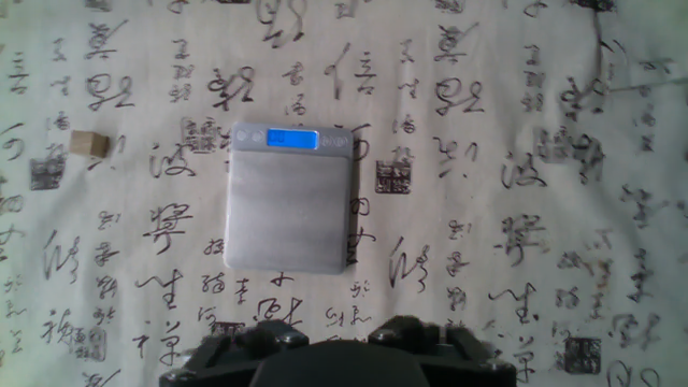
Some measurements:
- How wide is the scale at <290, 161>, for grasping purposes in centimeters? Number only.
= 10.2
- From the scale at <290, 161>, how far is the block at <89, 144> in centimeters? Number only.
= 16.6
